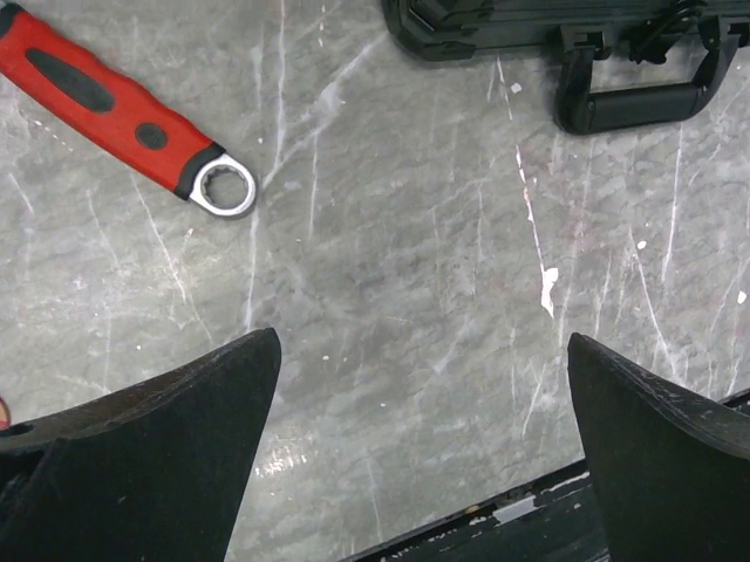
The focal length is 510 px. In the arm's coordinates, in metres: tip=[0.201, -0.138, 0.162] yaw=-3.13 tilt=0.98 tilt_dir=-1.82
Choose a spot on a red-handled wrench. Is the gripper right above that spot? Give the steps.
Red-handled wrench: at (110, 103)
Where the gripper would land: (335, 324)
Gap right in the image ≈ -0.112 m
Gap up in the image ≈ 0.106 m
Image right, in the arm's axes = (cos(yaw), sin(yaw)) = (cos(-3.13), sin(-3.13)) = (-1.000, -0.012)
Image up, in the arm's axes = (-sin(yaw), cos(yaw)) = (0.012, -1.000)
Move = gap right · image right + gap up · image up = -0.112 · (-1.000, -0.012) + 0.106 · (0.012, -1.000) = (0.113, -0.105) m
Target = tip + move = (0.201, -0.138) + (0.113, -0.105) = (0.314, -0.243) m
Distance to move = √(0.113² + (-0.105)²) = 0.154 m
Lined up (within 0.02 m)? 0.154 ≥ 0.02, so no
